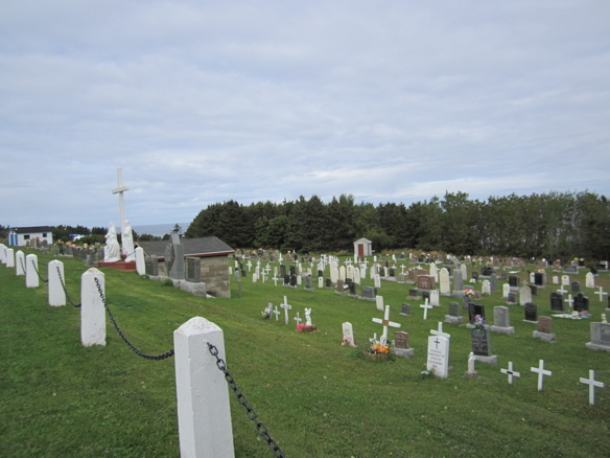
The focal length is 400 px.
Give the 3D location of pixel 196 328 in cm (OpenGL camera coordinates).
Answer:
(-92, -85, -342)

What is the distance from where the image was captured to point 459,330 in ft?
47.2

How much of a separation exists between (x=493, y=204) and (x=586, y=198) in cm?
920

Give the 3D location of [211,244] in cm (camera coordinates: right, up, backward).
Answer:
(-456, -74, -1953)

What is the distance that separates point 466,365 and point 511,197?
43705 millimetres

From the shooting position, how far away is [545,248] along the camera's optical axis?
41.9m

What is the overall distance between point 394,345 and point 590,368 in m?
4.82

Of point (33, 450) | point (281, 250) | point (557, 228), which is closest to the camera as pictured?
point (33, 450)

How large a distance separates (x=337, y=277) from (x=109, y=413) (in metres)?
21.6

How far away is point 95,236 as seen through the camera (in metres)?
41.8

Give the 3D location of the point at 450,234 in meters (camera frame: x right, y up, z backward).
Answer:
(17.60, -0.70, -48.41)

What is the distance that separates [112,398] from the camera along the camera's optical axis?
4.90m

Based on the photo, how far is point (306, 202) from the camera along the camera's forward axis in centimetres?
5727

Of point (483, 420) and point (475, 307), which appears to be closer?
point (483, 420)

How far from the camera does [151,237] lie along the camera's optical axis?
1935 inches

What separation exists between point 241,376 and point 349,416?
187 centimetres

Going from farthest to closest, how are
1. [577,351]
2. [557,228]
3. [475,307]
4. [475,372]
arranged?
[557,228] > [475,307] > [577,351] > [475,372]

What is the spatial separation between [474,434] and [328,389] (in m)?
2.21

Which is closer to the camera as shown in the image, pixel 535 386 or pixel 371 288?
pixel 535 386

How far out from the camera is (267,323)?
13.3 meters

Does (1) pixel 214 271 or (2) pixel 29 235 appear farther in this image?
(2) pixel 29 235

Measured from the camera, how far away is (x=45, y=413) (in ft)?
14.6

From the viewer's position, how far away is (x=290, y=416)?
5.29 meters
